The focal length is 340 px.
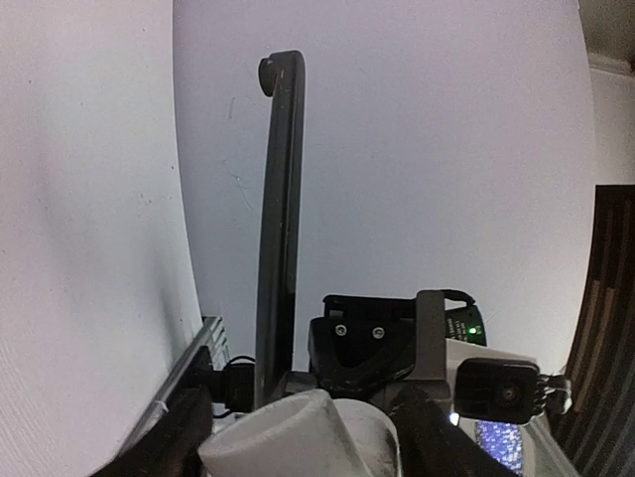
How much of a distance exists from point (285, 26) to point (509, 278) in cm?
73.0

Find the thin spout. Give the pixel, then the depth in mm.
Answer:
(279, 220), 147 mm

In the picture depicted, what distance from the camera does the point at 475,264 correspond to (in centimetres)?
67.4

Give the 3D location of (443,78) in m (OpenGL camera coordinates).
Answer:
(0.270, 0.312, -0.599)

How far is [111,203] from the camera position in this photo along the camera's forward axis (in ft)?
1.294

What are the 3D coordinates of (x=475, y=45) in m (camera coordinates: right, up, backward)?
(0.351, 0.394, -0.578)

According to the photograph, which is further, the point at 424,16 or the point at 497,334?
the point at 497,334

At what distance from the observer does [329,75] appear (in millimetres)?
610

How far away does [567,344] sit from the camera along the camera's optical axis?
711mm

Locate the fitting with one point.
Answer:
(299, 437)

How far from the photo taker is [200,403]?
8.8 centimetres

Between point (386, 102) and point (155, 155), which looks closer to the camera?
point (155, 155)

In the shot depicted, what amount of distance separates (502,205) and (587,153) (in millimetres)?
290

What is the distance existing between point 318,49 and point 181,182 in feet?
1.272

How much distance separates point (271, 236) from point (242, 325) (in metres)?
0.627

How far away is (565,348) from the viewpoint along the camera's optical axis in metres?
0.713

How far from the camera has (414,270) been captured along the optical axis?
0.683m

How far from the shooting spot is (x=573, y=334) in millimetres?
704

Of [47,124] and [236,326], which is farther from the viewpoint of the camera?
[236,326]
